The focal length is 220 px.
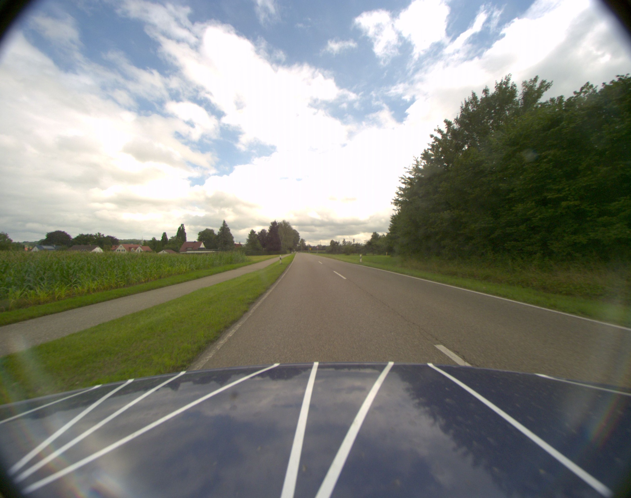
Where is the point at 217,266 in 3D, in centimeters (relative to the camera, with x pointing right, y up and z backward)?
(-1015, -157, -2271)

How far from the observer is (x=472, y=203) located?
483 inches

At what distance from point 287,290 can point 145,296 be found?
6223mm

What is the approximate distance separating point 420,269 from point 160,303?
1459cm

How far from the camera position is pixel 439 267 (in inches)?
604

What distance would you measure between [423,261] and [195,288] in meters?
16.8

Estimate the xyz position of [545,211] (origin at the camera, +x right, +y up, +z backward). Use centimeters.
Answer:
(872, 152, -843)

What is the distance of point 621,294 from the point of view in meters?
5.54

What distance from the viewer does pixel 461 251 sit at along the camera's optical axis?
15.2 metres

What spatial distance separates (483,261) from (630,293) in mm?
7366

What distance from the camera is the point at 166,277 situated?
14.0 meters

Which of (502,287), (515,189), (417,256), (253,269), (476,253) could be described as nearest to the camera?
(502,287)

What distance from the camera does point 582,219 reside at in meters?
8.31

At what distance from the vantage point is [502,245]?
39.0ft

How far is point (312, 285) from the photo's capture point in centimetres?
1007

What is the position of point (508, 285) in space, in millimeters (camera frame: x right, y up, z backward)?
(7381, -1316, -8514)

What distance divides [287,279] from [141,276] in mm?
7850

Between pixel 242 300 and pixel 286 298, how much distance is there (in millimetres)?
1468

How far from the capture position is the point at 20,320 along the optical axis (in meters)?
6.09

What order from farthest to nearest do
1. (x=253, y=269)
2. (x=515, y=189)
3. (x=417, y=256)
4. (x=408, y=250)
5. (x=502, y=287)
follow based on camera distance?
(x=408, y=250)
(x=253, y=269)
(x=417, y=256)
(x=515, y=189)
(x=502, y=287)

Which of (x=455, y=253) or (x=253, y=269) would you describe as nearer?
(x=455, y=253)

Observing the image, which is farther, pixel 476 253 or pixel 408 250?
pixel 408 250

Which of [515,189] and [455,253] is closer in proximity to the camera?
[515,189]
